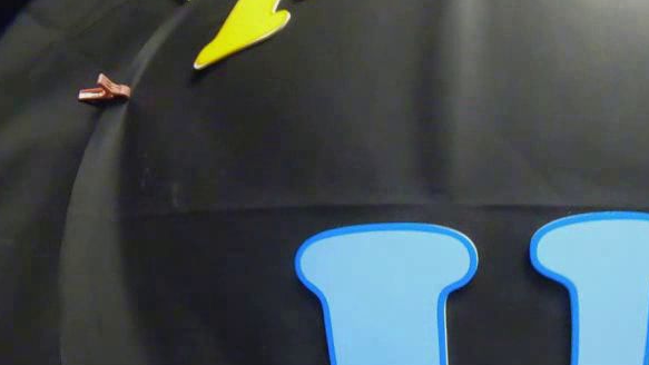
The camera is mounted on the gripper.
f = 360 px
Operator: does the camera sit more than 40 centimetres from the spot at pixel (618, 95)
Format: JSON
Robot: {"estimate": false}
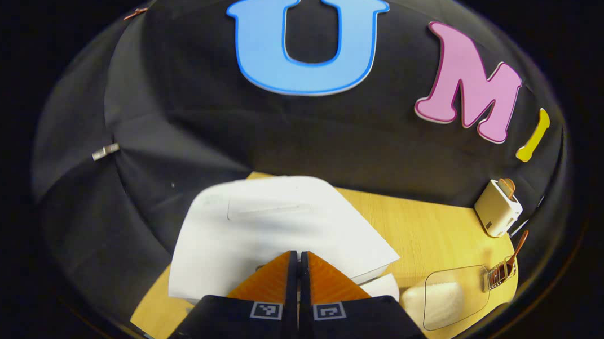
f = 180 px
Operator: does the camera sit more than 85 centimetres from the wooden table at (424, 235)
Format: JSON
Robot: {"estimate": false}
